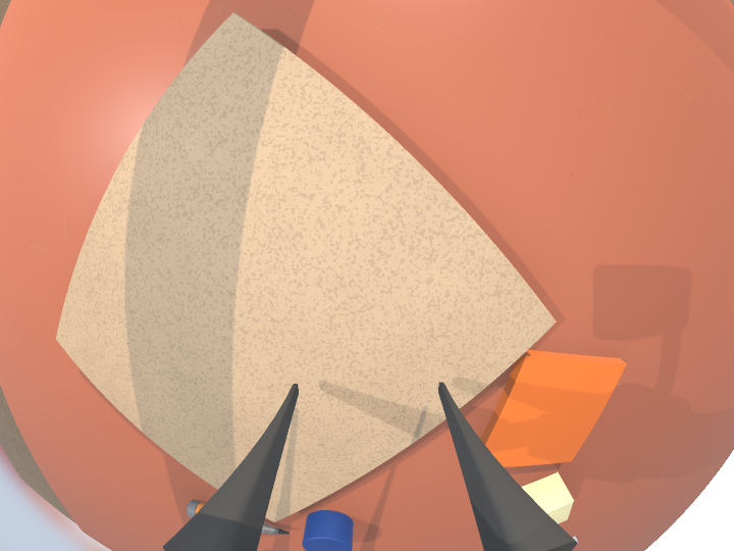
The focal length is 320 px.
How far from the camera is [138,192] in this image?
0.123 meters

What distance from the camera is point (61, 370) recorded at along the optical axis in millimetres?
182

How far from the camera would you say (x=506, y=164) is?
13.9 cm

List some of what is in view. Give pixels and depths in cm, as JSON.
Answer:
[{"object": "cylinder", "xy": [328, 532], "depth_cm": 18.5}, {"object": "block", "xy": [552, 496], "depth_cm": 17.8}, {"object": "box", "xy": [284, 279], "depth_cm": 13.4}, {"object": "tile", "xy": [549, 407], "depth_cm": 16.8}]

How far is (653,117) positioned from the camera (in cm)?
12.5

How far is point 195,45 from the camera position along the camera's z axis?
0.401 ft

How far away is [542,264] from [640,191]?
89 mm

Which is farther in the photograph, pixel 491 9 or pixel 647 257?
pixel 647 257

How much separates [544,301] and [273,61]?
0.181 m

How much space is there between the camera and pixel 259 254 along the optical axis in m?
0.131

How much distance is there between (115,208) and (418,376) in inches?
6.96

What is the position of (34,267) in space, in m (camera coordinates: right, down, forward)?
(-0.274, -0.006, 0.157)

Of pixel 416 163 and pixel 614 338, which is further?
pixel 614 338

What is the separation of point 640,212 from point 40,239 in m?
0.424

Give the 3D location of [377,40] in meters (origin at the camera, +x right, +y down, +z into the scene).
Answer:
(0.005, -0.114, 0.124)

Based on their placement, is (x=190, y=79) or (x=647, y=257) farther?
(x=647, y=257)

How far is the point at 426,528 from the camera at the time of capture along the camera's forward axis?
215 mm

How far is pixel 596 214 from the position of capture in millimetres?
144
